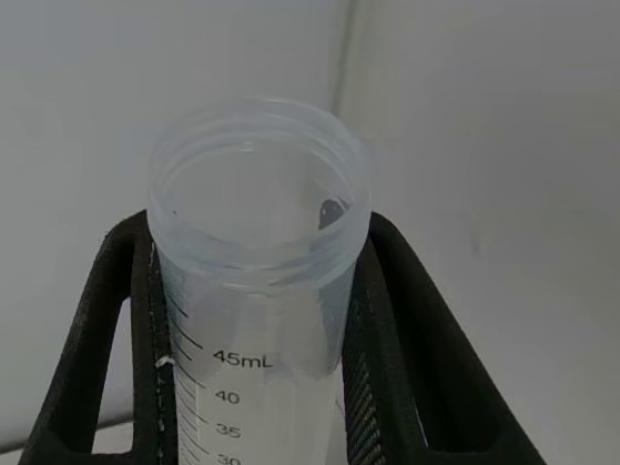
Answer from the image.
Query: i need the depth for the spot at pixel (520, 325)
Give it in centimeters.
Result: Approx. 30.9 centimeters.
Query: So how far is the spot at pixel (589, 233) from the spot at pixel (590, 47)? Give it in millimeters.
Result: Approx. 61 millimeters.
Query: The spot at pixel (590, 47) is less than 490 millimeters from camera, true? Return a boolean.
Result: True
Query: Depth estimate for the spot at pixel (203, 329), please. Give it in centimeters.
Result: Approx. 14.7 centimeters.
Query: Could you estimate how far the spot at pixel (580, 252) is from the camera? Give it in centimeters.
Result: Approx. 26.8 centimeters.
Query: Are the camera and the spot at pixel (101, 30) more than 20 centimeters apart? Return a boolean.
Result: True
